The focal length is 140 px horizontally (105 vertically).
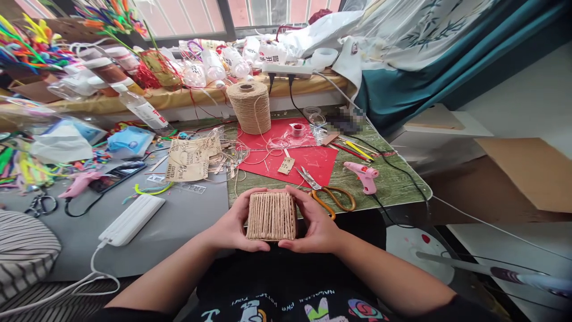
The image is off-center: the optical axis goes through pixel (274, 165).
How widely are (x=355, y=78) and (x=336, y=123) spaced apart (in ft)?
0.644

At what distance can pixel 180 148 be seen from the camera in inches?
19.78

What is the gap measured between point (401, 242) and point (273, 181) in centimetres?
108.0

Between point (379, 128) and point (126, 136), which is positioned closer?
point (126, 136)

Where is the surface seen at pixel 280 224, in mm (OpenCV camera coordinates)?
(9, 125, 224)

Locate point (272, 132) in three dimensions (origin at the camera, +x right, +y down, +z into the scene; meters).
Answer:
(-0.011, -0.172, 0.571)

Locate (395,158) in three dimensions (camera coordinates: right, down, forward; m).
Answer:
(0.405, -0.026, 0.477)

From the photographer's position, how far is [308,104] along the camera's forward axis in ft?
2.029

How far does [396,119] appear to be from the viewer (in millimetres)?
616

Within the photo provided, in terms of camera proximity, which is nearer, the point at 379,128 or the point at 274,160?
the point at 274,160

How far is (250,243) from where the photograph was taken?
20.9 centimetres

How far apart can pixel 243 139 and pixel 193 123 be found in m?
0.269

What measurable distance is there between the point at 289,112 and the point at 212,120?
0.345 meters

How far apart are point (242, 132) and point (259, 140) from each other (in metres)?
0.098

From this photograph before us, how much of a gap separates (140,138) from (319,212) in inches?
26.13

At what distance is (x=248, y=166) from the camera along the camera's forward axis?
0.474 m

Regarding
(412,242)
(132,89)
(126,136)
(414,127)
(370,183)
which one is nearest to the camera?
(370,183)

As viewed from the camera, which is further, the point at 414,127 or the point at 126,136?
the point at 414,127

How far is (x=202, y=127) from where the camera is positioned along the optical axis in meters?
0.598

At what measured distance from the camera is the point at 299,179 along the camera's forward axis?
0.435m

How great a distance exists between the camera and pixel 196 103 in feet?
1.688

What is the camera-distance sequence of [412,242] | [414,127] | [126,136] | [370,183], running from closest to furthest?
1. [370,183]
2. [126,136]
3. [414,127]
4. [412,242]

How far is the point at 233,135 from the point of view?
0.559 m
